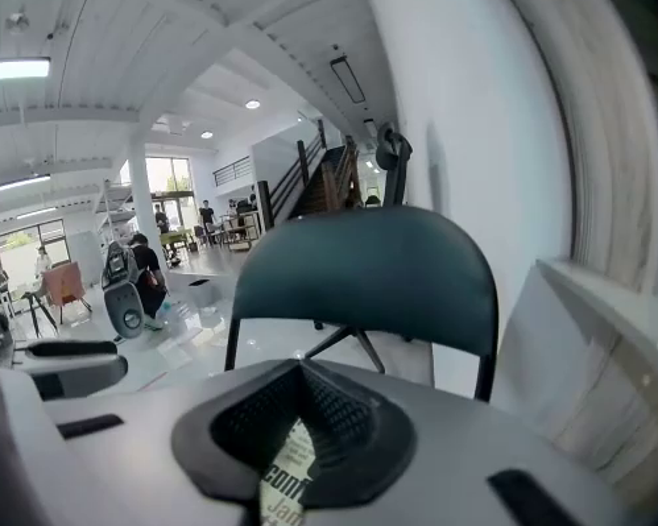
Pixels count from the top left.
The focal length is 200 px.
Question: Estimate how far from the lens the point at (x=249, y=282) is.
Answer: The depth is 14.3 inches.

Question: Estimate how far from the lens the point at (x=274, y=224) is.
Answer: The depth is 146.5 inches.

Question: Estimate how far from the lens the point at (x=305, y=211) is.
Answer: The depth is 159.8 inches.

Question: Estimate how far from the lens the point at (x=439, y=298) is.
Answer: The depth is 9.4 inches.

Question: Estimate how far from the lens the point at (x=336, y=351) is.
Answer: The depth is 42.9 inches.

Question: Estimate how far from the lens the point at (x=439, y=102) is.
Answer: The depth is 17.5 inches.

